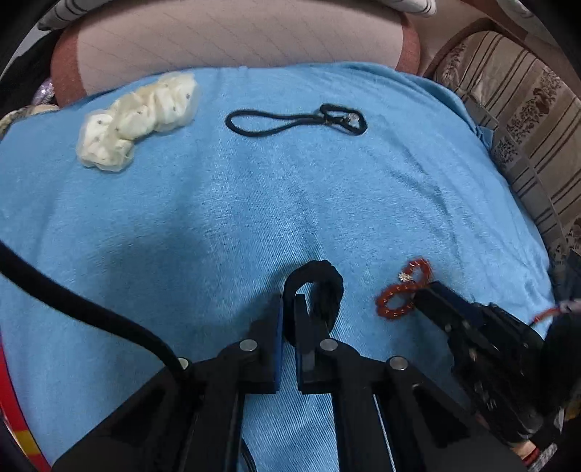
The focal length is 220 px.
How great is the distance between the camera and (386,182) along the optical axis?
0.190 m

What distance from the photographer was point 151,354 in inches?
3.98

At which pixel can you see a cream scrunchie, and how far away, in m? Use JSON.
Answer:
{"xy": [138, 120], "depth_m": 0.138}

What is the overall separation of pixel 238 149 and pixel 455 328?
21.1 centimetres

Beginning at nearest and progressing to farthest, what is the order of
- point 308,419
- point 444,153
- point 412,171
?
point 308,419, point 412,171, point 444,153

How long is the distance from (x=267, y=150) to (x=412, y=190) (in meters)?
0.142

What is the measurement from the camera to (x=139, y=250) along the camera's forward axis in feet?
0.407

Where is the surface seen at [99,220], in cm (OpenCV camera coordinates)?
(-14.5, -1.7, 12.4)

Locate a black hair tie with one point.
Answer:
(327,276)

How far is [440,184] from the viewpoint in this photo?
0.619 feet

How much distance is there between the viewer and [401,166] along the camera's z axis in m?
0.199

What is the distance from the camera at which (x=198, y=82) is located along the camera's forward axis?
0.217 meters

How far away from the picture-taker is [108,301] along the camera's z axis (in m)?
0.106

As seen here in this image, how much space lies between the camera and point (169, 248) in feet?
0.420

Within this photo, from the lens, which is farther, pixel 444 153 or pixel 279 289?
pixel 444 153

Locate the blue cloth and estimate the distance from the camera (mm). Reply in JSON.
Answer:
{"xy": [327, 189], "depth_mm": 172}

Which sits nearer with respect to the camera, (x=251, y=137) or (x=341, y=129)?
(x=251, y=137)

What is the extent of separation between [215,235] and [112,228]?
83 mm

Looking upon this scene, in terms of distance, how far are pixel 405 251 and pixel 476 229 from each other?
11.6 centimetres

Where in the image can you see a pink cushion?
[218, 40]

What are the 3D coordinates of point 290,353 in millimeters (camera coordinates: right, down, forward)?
(1, 65, 120)
